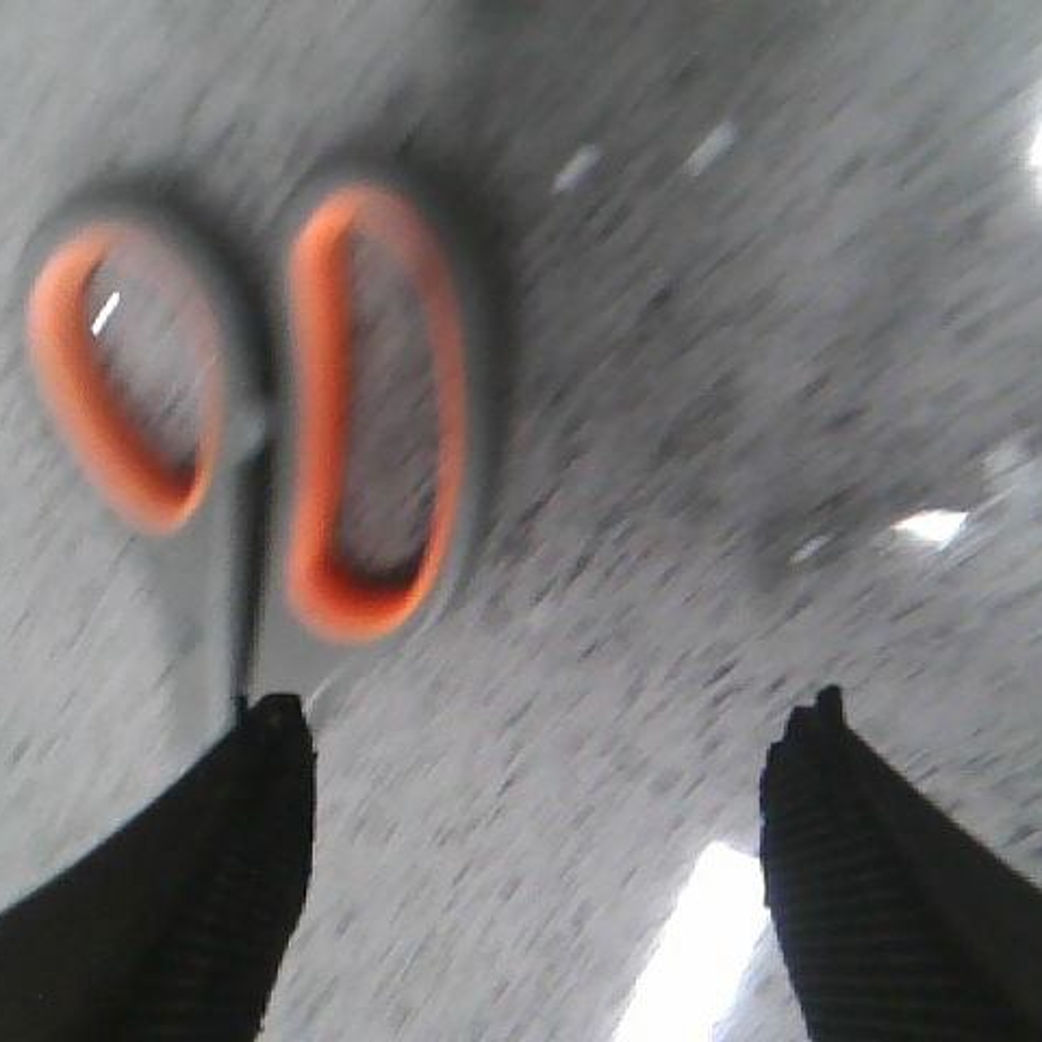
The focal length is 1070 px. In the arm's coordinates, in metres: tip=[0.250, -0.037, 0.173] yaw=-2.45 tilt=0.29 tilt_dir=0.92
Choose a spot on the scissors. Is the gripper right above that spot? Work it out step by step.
Scissors: at (265, 595)
Going straight down, the gripper lands at: (639, 548)
Error right in the image ≈ -0.060 m
Error up in the image ≈ -0.015 m
Image right, in the arm's axes = (cos(yaw), sin(yaw)) = (cos(-2.45), sin(-2.45)) = (-0.770, -0.638)
Image up, in the arm's axes = (-sin(yaw), cos(yaw)) = (0.638, -0.770)
Move = error right × image right + error up × image up = -0.060 × (-0.770, -0.638) + (-0.015) × (0.638, -0.770) = (0.037, 0.050) m
New position = tip + move = (0.250, -0.037) + (0.037, 0.050) = (0.287, 0.013) m
Distance to move = √(0.037² + 0.050²) = 0.062 m
Lined up (within 0.02 m)? 0.062 ≥ 0.02, so no
